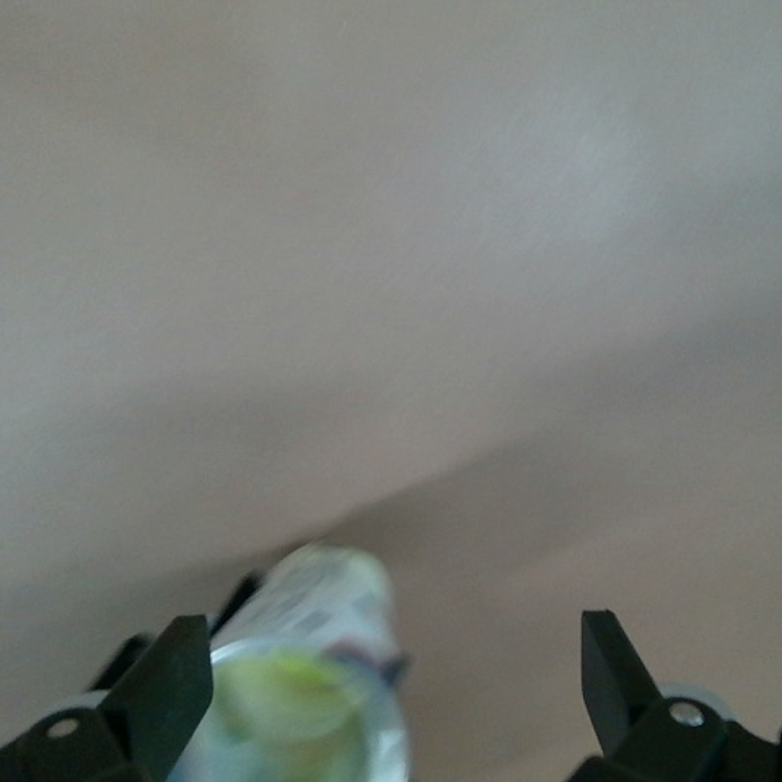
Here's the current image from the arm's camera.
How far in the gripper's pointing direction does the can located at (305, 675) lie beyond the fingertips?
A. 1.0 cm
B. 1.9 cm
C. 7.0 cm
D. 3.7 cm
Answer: C
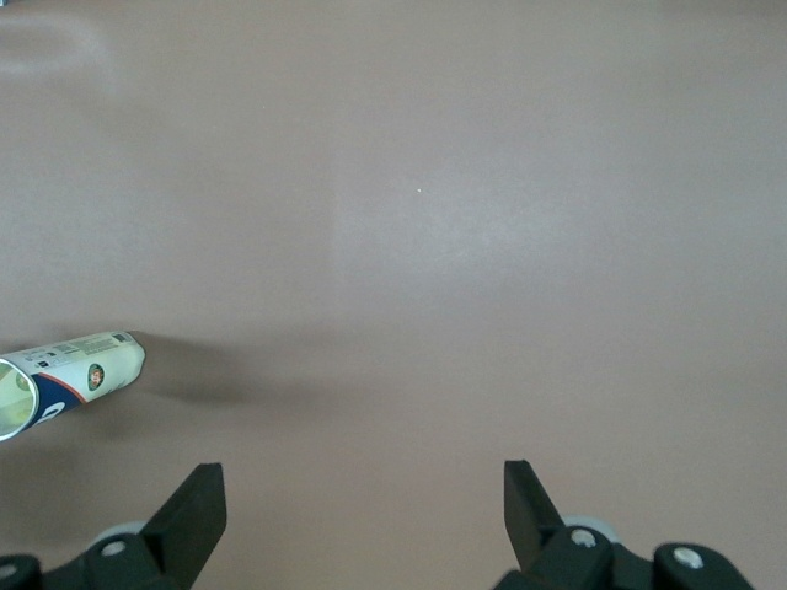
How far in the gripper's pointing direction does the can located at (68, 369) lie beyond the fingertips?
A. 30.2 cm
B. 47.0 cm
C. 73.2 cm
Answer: A
